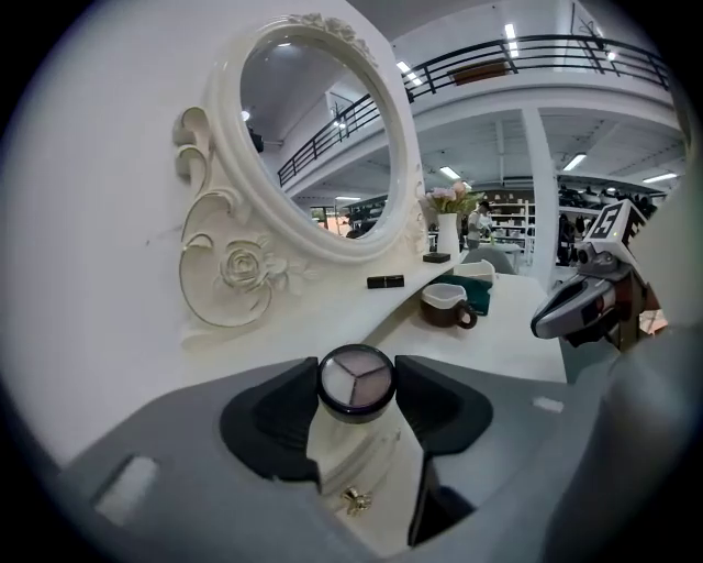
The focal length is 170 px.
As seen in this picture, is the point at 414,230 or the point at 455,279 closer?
the point at 455,279

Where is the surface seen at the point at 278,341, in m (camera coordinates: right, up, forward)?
(-0.098, -0.084, 0.195)

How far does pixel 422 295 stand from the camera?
1.100 feet

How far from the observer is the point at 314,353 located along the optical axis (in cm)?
16.6

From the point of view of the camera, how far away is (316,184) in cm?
403.2

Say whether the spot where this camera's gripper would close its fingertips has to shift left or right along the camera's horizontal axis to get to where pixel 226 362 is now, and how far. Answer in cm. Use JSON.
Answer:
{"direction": "left", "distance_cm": 16.1}

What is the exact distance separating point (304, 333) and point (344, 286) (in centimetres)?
14.3

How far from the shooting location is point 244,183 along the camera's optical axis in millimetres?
176

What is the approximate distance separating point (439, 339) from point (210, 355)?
36.8cm

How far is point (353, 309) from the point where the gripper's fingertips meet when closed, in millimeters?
149

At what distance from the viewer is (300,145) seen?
386.2 cm

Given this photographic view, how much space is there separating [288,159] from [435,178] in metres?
4.279

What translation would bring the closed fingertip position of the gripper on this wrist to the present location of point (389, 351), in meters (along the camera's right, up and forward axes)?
(0.054, -0.080, 0.167)

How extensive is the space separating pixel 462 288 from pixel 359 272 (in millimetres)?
225

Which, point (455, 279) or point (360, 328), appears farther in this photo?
point (455, 279)

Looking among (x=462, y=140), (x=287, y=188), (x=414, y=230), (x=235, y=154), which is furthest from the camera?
(x=287, y=188)

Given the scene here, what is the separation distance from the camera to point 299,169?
413.7 cm

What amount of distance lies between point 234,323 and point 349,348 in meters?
0.186

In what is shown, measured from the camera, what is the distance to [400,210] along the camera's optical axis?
0.436 meters

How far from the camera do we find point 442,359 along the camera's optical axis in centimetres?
23.6

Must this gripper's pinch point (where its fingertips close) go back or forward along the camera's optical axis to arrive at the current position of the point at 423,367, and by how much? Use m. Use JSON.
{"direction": "back", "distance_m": 0.039}

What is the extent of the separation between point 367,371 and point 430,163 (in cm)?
458.3

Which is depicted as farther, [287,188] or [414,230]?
[287,188]

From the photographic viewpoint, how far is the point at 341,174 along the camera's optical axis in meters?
3.673

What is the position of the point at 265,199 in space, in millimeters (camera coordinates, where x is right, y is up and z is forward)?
(-122, 104, 198)

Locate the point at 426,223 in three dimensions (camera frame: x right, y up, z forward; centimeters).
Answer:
(27.6, 20.2, 59.1)

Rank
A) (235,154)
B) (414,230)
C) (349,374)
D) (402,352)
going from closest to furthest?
(349,374) < (235,154) < (402,352) < (414,230)
